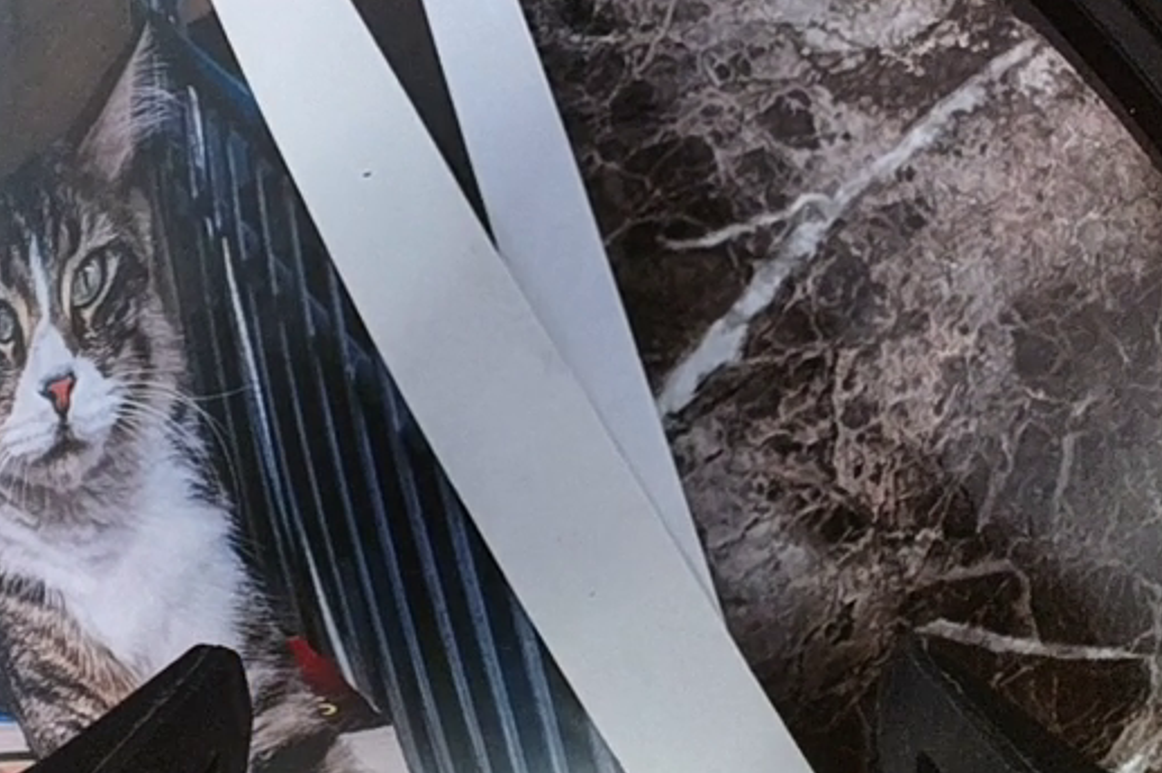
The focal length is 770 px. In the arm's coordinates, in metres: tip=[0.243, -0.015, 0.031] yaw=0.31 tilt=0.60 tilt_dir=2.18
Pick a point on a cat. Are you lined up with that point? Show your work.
Cat: pixel (100, 526)
Spot straight below the gripper: (588, 659)
Offset right in the picture ~ -0.103 m
Offset up in the picture ~ 0.012 m
Picture right, in the arm's axes = (cos(yaw), sin(yaw)) = (cos(0.31), sin(0.31)) = (0.952, 0.305)
Picture up, in the arm's axes = (-sin(yaw), cos(yaw)) = (-0.305, 0.952)
Move = offset right * picture right + offset up * picture up = -0.103 * (0.952, 0.305) + 0.012 * (-0.305, 0.952) = (-0.102, -0.020) m
New position = tip + move = (0.243, -0.015) + (-0.102, -0.020) = (0.141, -0.035) m
Length of the move = sqrt((-0.102)**2 + (-0.020)**2) = 0.104 m
Lined up (within 0.02 m)? 0.104 >= 0.02, so no
